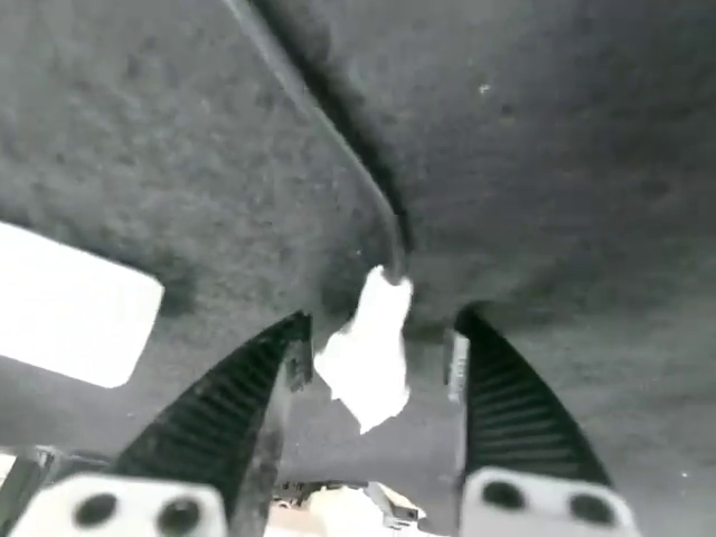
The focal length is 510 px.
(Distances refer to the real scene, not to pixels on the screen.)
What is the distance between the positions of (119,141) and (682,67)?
90 mm

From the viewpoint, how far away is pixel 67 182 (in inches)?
4.07

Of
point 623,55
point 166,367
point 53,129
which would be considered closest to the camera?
point 623,55

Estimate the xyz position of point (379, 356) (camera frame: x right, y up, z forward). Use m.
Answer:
(0.006, -0.022, 0.115)

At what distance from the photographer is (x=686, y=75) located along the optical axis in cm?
6.9

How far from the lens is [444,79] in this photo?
7.4cm

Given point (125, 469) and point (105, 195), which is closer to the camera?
point (125, 469)

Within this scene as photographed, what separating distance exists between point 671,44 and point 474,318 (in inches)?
2.75

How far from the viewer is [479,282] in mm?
111

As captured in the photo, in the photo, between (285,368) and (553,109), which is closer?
(553,109)

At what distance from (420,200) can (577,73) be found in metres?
0.033

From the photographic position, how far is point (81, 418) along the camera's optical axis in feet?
0.745

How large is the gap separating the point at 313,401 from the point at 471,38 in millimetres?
135

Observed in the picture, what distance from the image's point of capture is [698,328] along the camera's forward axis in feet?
0.375

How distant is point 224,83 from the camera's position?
0.262 ft

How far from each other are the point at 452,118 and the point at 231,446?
0.066 metres

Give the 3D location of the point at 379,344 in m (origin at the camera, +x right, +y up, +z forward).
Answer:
(0.006, -0.019, 0.113)

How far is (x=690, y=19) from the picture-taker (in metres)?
0.063

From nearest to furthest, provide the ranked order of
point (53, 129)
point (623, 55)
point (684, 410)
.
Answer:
point (623, 55) → point (53, 129) → point (684, 410)

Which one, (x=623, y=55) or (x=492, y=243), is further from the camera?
(x=492, y=243)

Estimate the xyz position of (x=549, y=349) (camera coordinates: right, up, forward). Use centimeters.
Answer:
(5.0, -2.3, 13.0)

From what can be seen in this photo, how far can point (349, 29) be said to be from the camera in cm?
7.0
